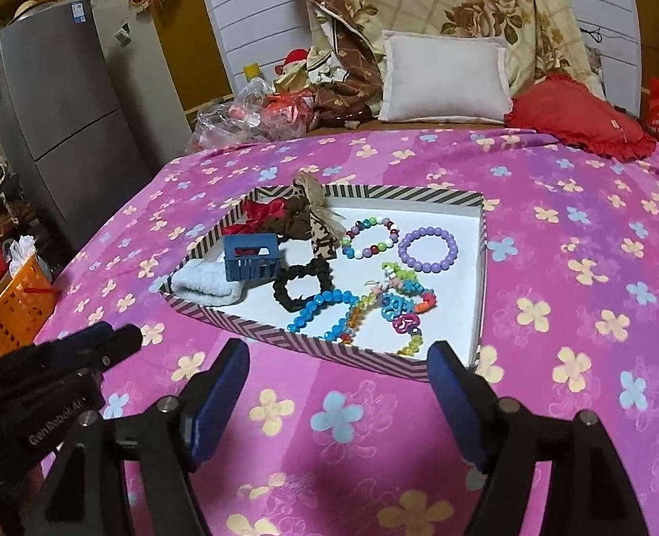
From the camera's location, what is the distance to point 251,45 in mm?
973

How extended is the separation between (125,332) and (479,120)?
0.888 meters

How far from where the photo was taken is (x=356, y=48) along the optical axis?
2.524 ft

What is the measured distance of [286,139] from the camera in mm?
790

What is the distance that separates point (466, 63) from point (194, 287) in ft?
3.068

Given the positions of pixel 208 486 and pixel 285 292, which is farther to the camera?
pixel 285 292

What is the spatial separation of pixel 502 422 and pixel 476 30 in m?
1.106

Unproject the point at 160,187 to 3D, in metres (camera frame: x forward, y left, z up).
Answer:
(0.687, 0.450, 0.213)

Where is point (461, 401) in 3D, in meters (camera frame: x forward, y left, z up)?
(0.081, -0.041, -0.042)

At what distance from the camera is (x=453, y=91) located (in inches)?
27.23

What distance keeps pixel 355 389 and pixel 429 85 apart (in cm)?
84.7

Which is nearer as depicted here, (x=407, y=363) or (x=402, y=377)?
(x=407, y=363)

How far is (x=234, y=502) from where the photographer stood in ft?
0.527

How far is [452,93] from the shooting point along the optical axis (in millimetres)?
693

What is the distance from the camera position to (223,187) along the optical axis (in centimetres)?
59.9

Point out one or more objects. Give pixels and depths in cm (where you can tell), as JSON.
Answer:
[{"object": "pink flowered bed", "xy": [593, 234]}, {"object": "pink flowery sheet", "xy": [568, 234], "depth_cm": 27.5}]

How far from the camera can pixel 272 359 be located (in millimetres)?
255
